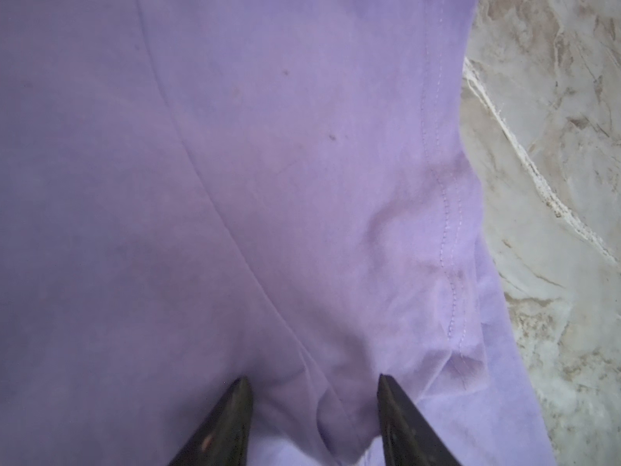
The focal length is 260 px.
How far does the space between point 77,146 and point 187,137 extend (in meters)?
0.032

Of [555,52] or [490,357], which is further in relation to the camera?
[555,52]

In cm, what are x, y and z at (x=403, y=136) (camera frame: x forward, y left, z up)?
(12.5, -4.4, 4.2)

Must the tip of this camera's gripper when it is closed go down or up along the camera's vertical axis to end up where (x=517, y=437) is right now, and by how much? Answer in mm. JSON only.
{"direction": "down", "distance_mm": 51}

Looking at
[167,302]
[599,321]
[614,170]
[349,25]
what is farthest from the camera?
[614,170]

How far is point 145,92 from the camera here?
0.089m

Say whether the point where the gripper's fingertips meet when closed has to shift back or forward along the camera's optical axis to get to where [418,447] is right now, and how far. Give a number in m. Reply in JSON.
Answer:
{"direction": "back", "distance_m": 0.033}

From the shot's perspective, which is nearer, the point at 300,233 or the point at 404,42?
the point at 300,233

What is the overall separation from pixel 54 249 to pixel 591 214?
0.972ft

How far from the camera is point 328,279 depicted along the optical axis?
0.107 meters

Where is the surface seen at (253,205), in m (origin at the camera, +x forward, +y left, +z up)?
(0.100, 0.022, 0.009)

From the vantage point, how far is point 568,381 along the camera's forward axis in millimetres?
159

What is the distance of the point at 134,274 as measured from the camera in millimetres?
87

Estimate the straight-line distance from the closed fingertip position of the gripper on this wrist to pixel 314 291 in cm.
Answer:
3.5

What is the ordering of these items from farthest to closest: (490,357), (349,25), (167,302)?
(490,357) → (349,25) → (167,302)

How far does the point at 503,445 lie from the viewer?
135 mm

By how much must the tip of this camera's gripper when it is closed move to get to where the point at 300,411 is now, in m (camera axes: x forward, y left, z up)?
(0.005, 0.004, -0.009)

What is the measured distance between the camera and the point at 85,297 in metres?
0.081

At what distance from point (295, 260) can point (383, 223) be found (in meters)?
0.042

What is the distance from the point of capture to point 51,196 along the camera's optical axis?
0.263 feet

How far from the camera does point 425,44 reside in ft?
0.446

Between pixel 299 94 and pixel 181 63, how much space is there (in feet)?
0.139

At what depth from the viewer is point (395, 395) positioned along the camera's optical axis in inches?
3.05

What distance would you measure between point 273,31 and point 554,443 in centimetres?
25.1

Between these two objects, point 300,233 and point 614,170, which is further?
point 614,170

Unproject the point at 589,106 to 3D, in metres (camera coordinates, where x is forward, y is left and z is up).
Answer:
(0.197, -0.209, 0.088)

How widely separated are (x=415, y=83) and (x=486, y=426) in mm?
168
